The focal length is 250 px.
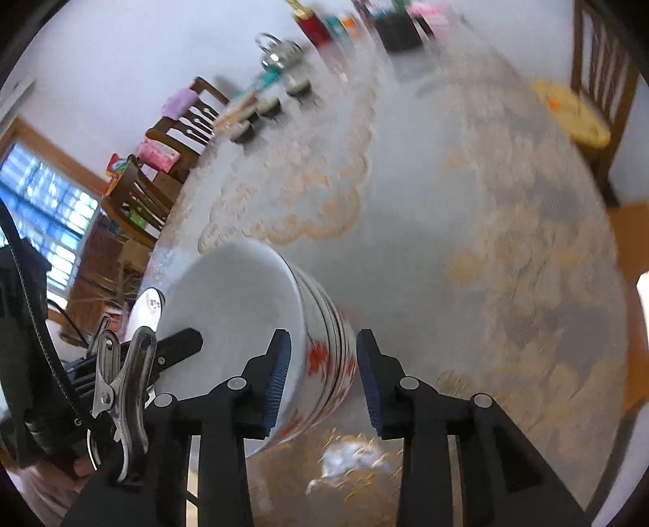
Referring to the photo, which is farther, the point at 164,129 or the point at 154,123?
the point at 154,123

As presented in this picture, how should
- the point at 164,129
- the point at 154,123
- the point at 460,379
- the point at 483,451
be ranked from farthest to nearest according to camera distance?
1. the point at 154,123
2. the point at 164,129
3. the point at 460,379
4. the point at 483,451

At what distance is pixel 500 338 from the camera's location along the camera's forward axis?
0.478 feet

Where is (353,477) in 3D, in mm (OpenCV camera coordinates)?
(23, 168, 152)

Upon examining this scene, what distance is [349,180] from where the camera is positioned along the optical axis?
27.8 centimetres

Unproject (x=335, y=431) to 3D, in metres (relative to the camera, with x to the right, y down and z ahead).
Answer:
(0.008, 0.133, 0.178)

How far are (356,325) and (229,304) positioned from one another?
0.106m

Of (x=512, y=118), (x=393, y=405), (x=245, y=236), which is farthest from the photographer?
(x=245, y=236)

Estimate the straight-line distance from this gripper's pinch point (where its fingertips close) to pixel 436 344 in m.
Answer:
0.093

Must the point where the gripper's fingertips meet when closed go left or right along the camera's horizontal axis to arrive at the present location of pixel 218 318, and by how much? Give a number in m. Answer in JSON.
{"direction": "left", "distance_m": 0.074}

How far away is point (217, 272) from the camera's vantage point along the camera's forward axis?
151mm

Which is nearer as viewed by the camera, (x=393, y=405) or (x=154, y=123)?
(x=393, y=405)

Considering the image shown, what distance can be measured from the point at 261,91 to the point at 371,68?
43.7cm

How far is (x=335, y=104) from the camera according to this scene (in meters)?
0.374

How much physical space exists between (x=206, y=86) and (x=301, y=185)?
1110 mm

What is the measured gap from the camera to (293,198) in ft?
1.034

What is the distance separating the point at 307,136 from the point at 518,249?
0.344 m

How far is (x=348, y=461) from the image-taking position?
0.528 ft

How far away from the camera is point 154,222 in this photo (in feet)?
2.830

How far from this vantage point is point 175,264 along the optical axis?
425mm

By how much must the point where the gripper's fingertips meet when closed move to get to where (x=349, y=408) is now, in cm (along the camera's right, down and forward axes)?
(1.8, 7.4, 5.2)

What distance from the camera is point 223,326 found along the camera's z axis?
157 millimetres

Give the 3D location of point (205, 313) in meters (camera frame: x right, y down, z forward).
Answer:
(-0.082, 0.028, 0.155)

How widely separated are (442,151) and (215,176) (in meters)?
0.462

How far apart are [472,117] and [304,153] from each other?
246 mm

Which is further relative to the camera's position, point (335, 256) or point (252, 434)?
point (335, 256)

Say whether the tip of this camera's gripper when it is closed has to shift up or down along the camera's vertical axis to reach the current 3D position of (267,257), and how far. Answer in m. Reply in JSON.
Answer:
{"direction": "up", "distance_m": 0.045}
